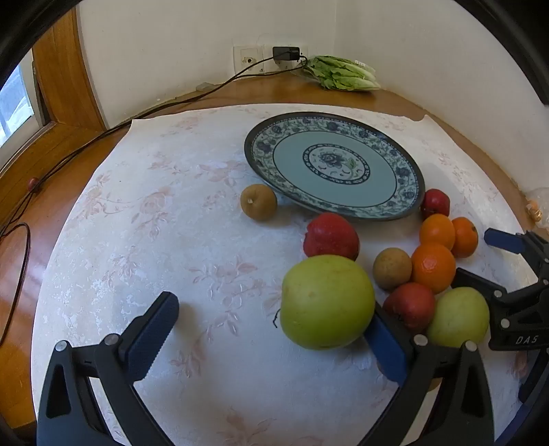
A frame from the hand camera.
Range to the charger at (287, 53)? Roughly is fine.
38 centimetres
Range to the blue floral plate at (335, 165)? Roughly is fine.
19 centimetres
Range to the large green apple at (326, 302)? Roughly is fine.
8 centimetres
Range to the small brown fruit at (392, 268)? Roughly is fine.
11 centimetres
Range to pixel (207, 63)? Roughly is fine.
35 centimetres
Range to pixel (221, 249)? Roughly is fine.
14 centimetres
